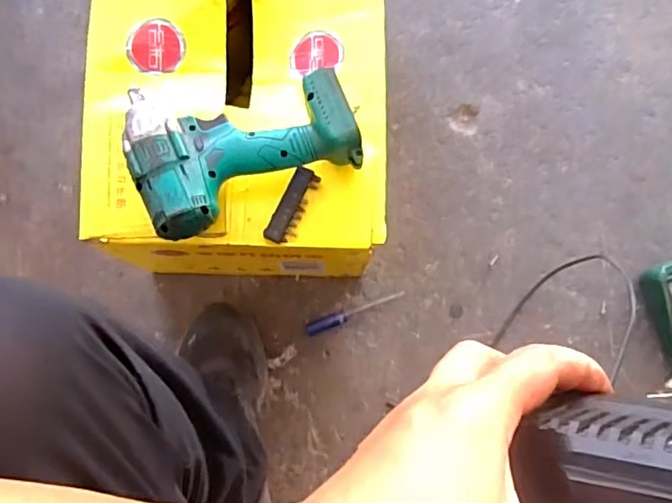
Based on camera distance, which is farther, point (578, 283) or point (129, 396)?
point (578, 283)

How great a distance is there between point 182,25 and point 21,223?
346 mm

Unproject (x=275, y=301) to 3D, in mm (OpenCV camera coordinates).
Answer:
(-76, 62, 713)

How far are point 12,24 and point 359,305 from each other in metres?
0.62

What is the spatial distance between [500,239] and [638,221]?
0.18 m

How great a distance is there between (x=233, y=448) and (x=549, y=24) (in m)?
0.68

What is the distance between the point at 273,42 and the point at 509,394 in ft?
1.58

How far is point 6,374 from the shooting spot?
0.24 meters

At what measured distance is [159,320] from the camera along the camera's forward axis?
700mm

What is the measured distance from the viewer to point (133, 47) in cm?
54.9

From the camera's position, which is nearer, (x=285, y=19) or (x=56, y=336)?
(x=56, y=336)

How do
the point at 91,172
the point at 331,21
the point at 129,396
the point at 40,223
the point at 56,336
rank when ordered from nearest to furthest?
the point at 56,336 → the point at 129,396 → the point at 91,172 → the point at 331,21 → the point at 40,223

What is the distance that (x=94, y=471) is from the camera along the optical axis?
25.7 centimetres

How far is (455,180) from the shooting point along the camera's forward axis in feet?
2.43

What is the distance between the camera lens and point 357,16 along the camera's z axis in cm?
57.3

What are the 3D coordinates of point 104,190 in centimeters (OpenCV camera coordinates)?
(-21.4, -5.6, 52.0)

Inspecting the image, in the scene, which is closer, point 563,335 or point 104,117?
point 104,117

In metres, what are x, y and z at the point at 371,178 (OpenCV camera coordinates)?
(0.032, -0.068, 0.527)

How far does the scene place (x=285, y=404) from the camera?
68.9cm

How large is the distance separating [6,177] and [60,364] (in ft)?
1.89

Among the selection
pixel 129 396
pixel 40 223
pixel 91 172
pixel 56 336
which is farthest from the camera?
pixel 40 223

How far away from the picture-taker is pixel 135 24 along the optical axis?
0.55 m

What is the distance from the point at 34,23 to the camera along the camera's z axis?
77.8 centimetres
